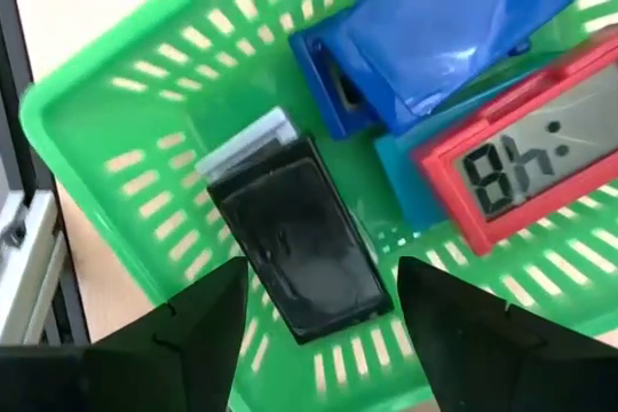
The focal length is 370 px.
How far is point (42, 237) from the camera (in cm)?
13.8
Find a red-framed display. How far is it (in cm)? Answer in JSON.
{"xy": [557, 136], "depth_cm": 9.6}
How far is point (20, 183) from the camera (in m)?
0.138
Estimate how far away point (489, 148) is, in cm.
9.8
